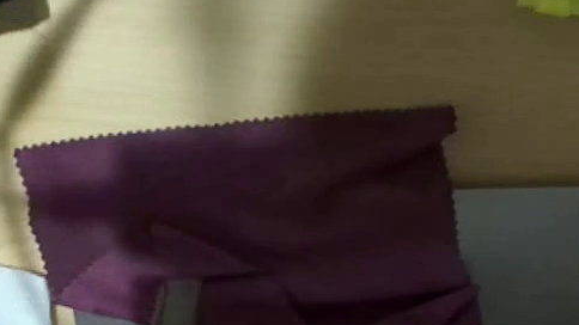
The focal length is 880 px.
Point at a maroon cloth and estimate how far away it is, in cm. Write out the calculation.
Pixel: (292, 209)
Opposite edges: (48, 280), (456, 239)
Span in pixels = √((456 - 48)² + (280 - 239)²) = 410 px
Physical span ≈ 16.6 cm
Depth = focal length · physical span / span in pixels = 880 · 16.6 / 410 = 35.6 cm
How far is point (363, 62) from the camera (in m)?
0.32
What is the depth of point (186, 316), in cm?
14.0
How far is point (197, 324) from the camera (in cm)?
13.9
